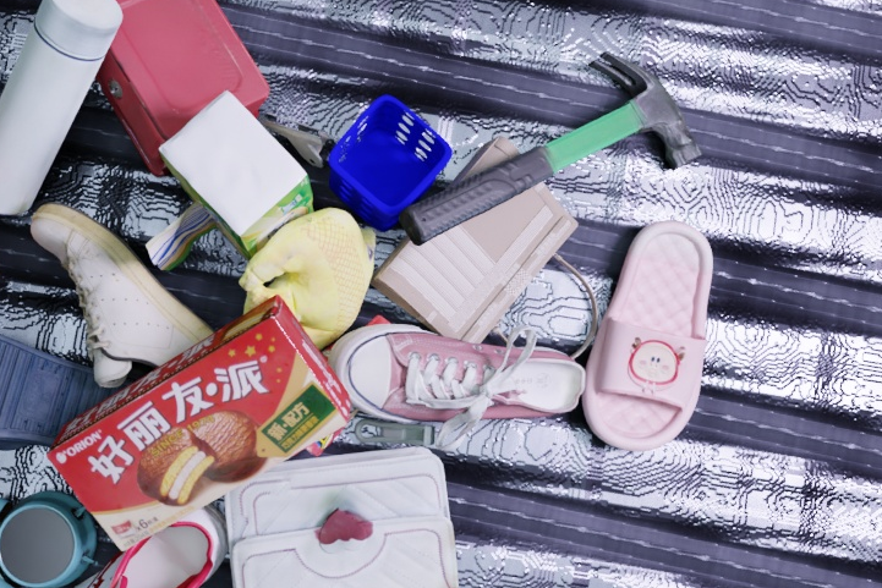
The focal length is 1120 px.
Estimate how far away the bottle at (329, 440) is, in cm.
103.3
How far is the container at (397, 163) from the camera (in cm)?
102.7
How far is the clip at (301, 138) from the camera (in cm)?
106.2
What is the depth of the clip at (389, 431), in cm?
104.4
